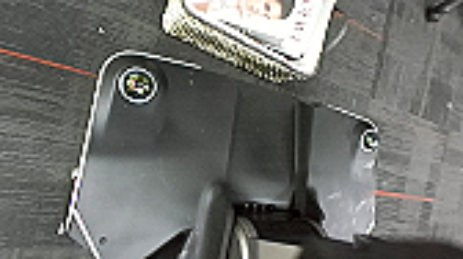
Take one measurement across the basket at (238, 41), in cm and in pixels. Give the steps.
Physical span ≈ 37.4 cm
Endpoints: (183, 41), (323, 41)
Span in pixels = 323 - 183 = 140 px
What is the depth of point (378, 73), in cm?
101.1
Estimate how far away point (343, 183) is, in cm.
57.2
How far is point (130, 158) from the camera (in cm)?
37.8
